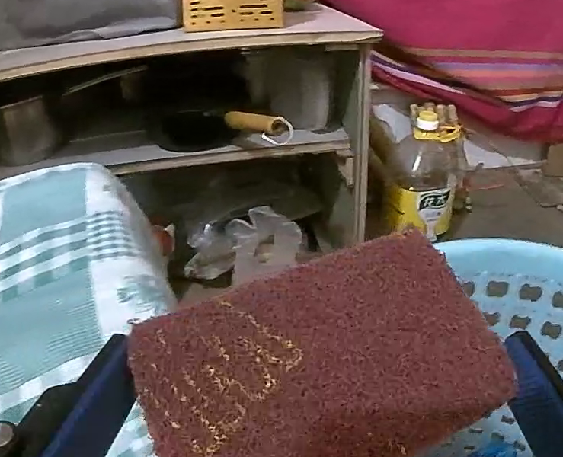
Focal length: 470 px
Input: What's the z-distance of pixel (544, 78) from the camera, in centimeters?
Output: ~115.4cm
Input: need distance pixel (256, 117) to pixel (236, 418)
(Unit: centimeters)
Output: ~57.0cm
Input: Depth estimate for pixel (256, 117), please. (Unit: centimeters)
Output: ~63.1cm
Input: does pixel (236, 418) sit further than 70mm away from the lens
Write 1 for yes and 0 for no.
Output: 1
